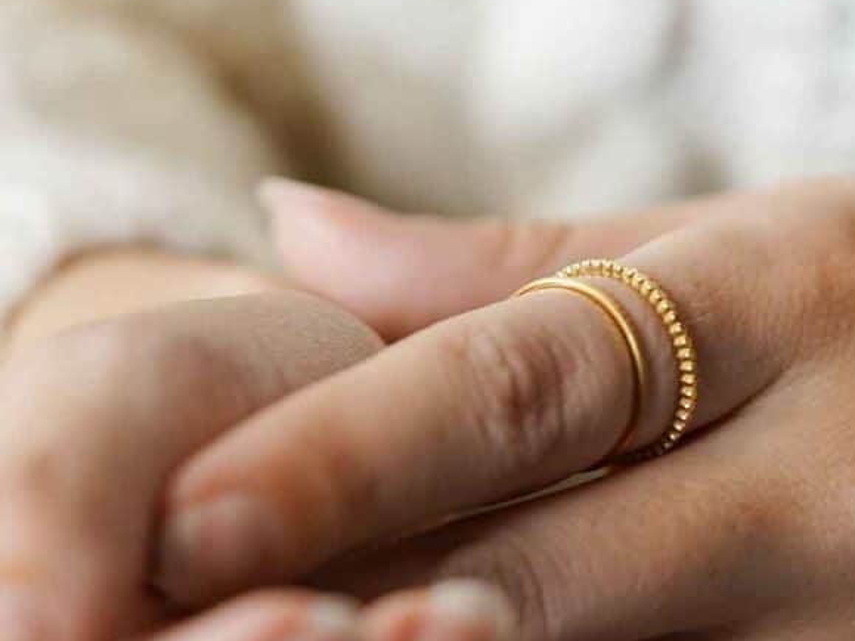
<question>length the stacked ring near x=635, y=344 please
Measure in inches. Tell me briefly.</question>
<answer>Taking its longest dimension, the stacked ring near x=635, y=344 measures about 0.7 in.</answer>
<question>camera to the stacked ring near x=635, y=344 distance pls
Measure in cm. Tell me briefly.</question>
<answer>Relative to the camera, the stacked ring near x=635, y=344 sits at a depth of 24.3 cm.</answer>
